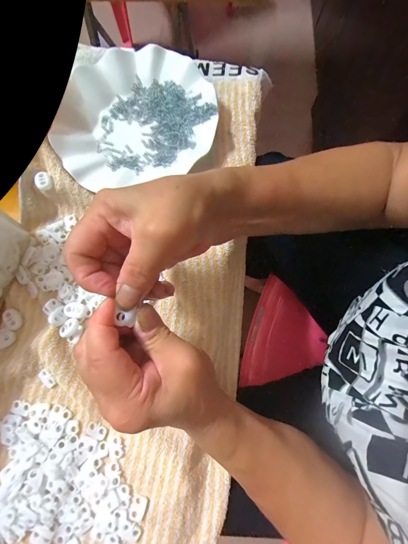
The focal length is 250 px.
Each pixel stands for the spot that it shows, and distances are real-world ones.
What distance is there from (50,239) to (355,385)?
33.9 cm

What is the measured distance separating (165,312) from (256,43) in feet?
4.711

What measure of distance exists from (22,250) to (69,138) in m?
0.136

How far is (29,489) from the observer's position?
216mm

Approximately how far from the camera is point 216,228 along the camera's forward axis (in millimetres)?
179

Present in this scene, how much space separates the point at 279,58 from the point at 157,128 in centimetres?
129.4

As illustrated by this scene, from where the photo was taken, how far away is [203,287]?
10.01 inches

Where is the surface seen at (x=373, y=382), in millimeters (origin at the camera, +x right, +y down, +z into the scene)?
(149, 97, 216)

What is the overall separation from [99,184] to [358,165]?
0.256 metres

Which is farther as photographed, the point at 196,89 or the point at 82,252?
the point at 196,89

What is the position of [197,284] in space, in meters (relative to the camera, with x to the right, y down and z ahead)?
(-0.007, 0.013, 0.253)

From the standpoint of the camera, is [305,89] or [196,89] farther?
[305,89]

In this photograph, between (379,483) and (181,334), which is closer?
(379,483)

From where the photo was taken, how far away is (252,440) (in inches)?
7.54

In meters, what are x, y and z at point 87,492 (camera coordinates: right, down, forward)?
(-0.102, 0.194, 0.216)

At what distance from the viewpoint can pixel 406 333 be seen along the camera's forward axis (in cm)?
19.2

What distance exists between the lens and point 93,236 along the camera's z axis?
0.506 ft

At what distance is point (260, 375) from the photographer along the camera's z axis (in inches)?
17.71

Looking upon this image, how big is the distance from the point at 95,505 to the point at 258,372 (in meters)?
0.307

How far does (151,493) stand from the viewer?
22.0cm

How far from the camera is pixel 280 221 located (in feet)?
0.696

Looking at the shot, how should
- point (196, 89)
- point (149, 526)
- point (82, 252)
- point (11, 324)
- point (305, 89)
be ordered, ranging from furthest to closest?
1. point (305, 89)
2. point (196, 89)
3. point (11, 324)
4. point (149, 526)
5. point (82, 252)

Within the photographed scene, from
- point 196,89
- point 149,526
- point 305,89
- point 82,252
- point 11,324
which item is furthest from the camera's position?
point 305,89
